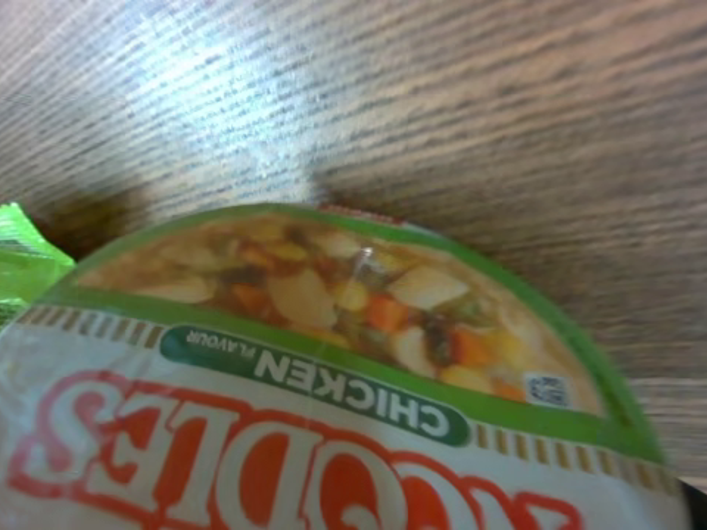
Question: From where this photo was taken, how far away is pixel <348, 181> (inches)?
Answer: About 4.4 inches.

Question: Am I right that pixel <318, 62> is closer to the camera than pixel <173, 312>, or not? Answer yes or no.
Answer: No.

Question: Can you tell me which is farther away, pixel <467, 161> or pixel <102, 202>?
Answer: Pixel <102, 202>.

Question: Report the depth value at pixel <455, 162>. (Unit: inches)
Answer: About 4.0 inches.

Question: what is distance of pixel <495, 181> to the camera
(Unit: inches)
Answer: About 3.9 inches.

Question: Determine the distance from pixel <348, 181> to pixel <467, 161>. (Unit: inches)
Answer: About 1.1 inches.

